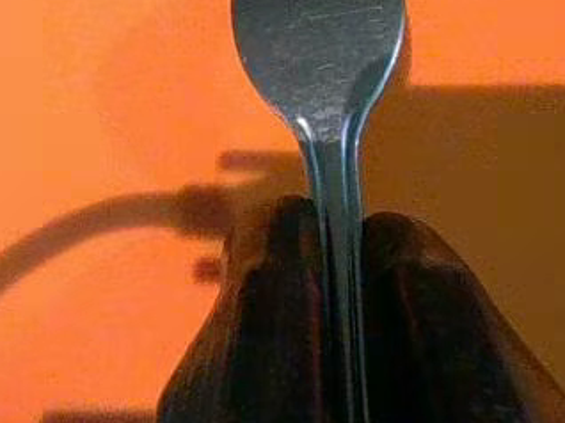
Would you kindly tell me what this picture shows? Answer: It shows a close-up of a silvery metal utensil, cut off by the top edge, gripped by two dark fingers, with an orange background and blurry dark shapes behind it.
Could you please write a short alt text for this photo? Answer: A shiny metal utensil held between two dark gripper fingers over an orange surface.
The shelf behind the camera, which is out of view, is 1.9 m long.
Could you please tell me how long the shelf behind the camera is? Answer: It is 1.9 m long.
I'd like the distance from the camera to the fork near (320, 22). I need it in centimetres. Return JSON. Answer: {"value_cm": 11.0}
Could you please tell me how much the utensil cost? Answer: I'm sorry, but I can't tell its price from a photo.
